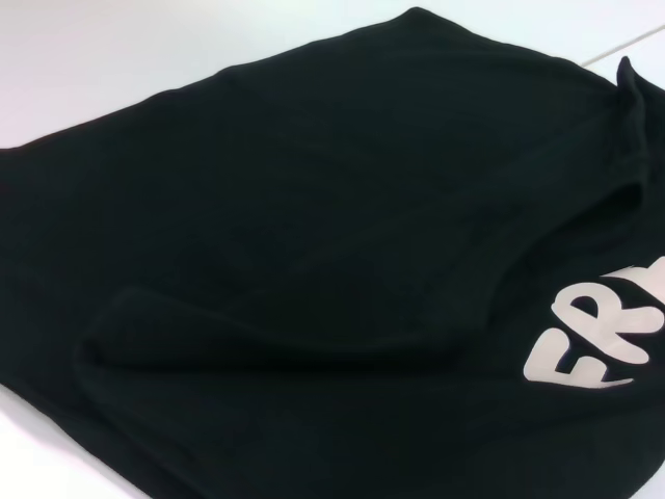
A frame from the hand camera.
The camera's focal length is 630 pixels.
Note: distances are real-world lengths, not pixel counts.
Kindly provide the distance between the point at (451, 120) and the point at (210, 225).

0.217 m

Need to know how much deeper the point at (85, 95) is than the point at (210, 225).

0.111 m

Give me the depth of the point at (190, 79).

0.515 m

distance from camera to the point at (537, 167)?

0.436 m

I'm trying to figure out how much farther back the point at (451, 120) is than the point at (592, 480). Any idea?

0.227 m

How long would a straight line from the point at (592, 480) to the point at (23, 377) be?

0.248 m

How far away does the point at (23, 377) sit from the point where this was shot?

0.286 m

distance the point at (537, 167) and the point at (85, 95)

0.337 m

